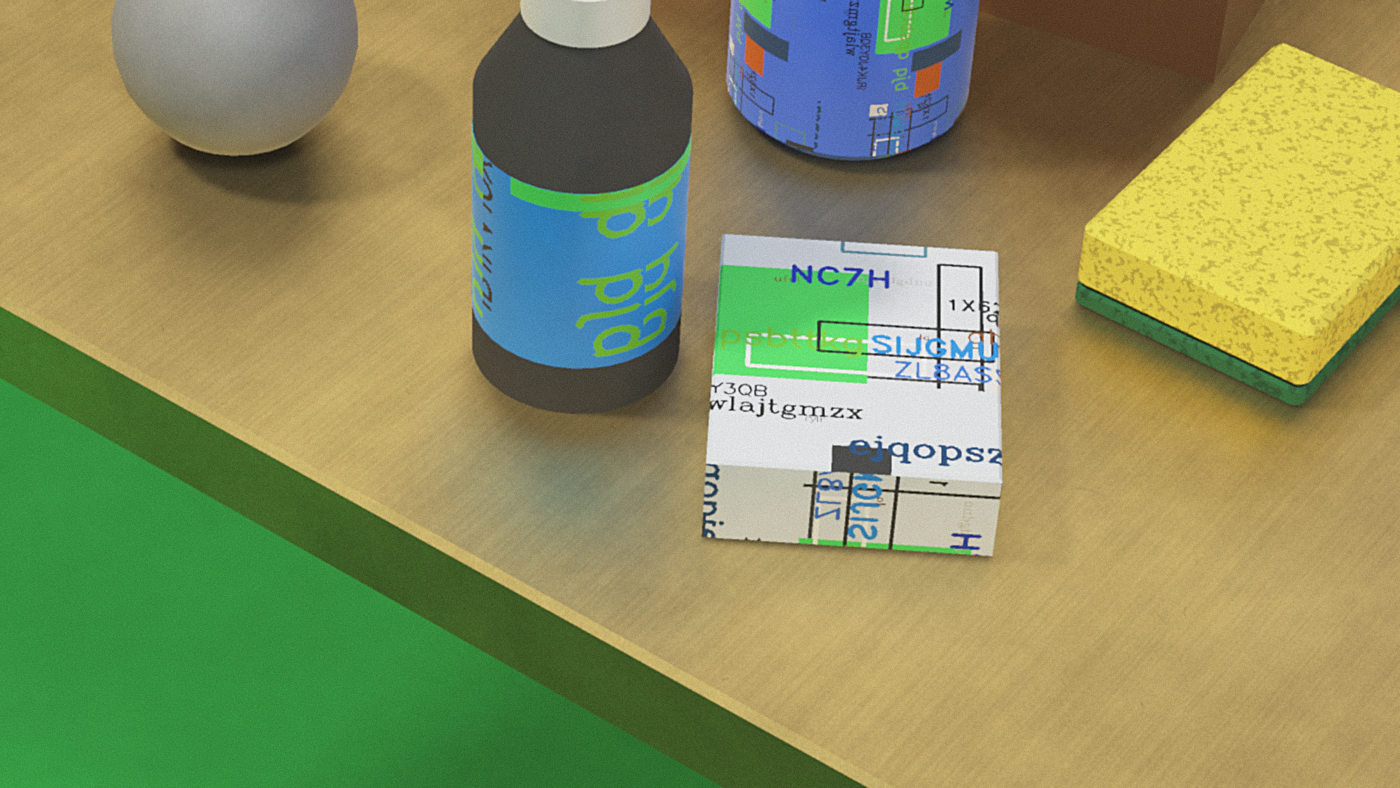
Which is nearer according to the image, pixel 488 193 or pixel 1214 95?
pixel 488 193

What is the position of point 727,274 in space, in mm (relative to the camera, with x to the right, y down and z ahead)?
(7, -29, 891)

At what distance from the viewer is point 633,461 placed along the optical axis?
87.6cm

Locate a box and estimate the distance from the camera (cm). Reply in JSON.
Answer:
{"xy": [855, 396], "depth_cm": 85.9}

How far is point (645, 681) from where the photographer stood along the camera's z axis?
0.832m

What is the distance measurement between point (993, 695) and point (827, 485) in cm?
6.3

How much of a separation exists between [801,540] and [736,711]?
0.055 metres

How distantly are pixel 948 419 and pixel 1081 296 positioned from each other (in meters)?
0.086

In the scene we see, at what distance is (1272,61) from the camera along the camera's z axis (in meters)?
0.966

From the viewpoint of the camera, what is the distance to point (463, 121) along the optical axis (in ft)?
3.192

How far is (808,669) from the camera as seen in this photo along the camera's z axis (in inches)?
32.55

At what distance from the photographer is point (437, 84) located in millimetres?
985

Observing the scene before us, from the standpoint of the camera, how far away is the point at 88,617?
1757 mm

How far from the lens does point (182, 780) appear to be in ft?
5.515

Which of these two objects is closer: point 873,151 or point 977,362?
point 977,362

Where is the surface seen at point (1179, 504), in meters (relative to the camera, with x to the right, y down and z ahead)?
(0.116, 0.027, 0.873)

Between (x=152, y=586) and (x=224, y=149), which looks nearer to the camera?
(x=224, y=149)

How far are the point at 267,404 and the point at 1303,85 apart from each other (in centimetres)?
28.8
